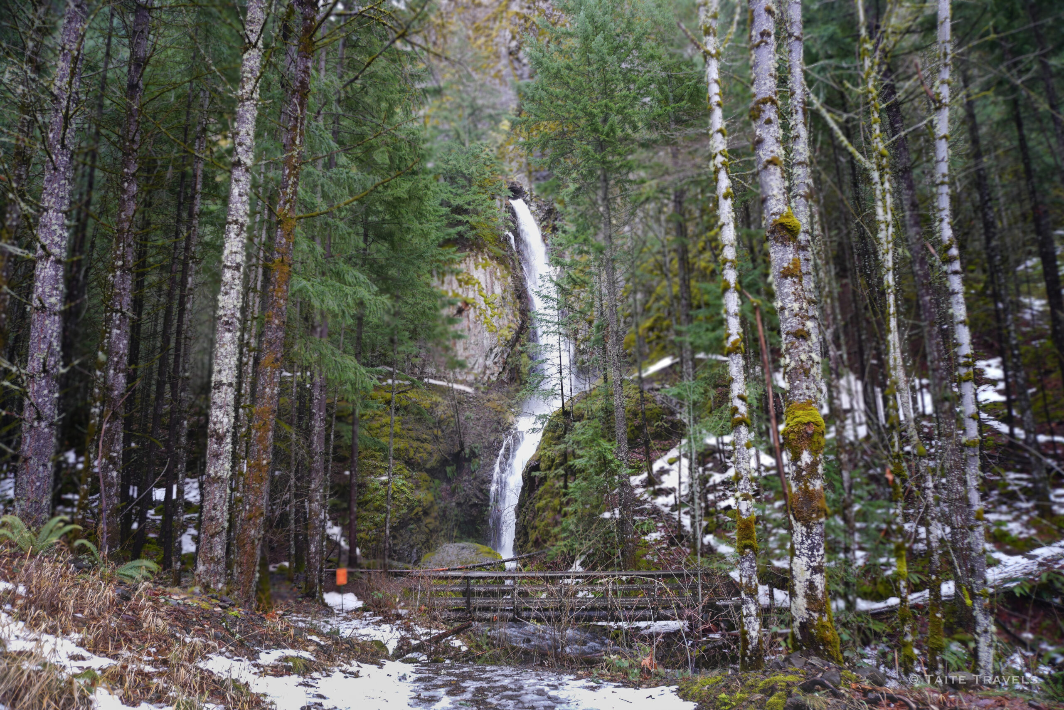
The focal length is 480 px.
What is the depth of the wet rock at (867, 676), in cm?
410.2
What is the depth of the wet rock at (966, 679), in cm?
519.5
